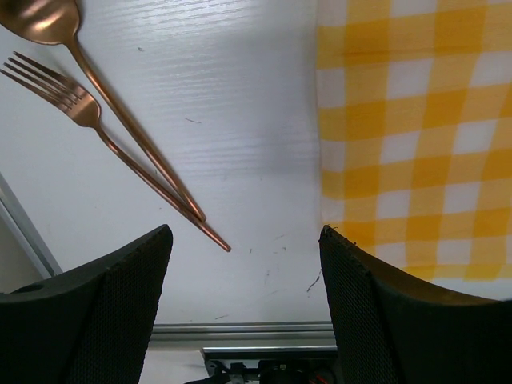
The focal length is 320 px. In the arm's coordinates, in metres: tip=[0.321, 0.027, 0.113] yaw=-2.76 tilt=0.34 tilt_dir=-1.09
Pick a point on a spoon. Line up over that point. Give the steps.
Spoon: at (43, 22)
Spot straight below the gripper: (254, 146)
Gap right in the picture ≈ -0.128 m
Gap up in the picture ≈ 0.084 m
Picture right, in the arm's axes = (cos(yaw), sin(yaw)) = (cos(-2.76), sin(-2.76)) = (-0.928, -0.372)
Picture up, in the arm's axes = (-sin(yaw), cos(yaw)) = (0.372, -0.928)
Move = gap right · picture right + gap up · picture up = -0.128 · (-0.928, -0.372) + 0.084 · (0.372, -0.928) = (0.150, -0.030) m
Goal = tip + move = (0.321, 0.027) + (0.150, -0.030) = (0.471, -0.003) m
Length of the move = √(0.150² + (-0.030)²) = 0.153 m
Lined up before moving (within 0.02 m)? 0.153 ≥ 0.02, so no
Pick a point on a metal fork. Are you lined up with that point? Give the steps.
Metal fork: at (59, 90)
Spot straight below the gripper: (254, 146)
Gap right in the picture ≈ -0.136 m
Gap up in the picture ≈ 0.042 m
Picture right, in the arm's axes = (cos(yaw), sin(yaw)) = (cos(-2.76), sin(-2.76)) = (-0.928, -0.372)
Picture up, in the arm's axes = (-sin(yaw), cos(yaw)) = (0.372, -0.928)
Move = gap right · picture right + gap up · picture up = -0.136 · (-0.928, -0.372) + 0.042 · (0.372, -0.928) = (0.142, 0.012) m
Goal = tip + move = (0.321, 0.027) + (0.142, 0.012) = (0.463, 0.039) m
Length of the move = √(0.142² + 0.012²) = 0.143 m
Lined up (within 0.02 m)? 0.143 ≥ 0.02, so no
